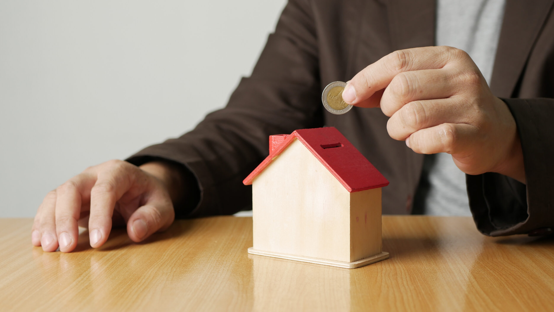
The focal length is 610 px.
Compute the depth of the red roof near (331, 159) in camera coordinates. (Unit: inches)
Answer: 18 in
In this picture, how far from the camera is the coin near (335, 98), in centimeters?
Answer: 50 cm
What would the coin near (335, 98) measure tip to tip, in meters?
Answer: 0.03 m
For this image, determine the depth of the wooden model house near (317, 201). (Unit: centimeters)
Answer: 46 cm
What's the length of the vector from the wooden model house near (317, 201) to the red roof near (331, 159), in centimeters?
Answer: 3 cm
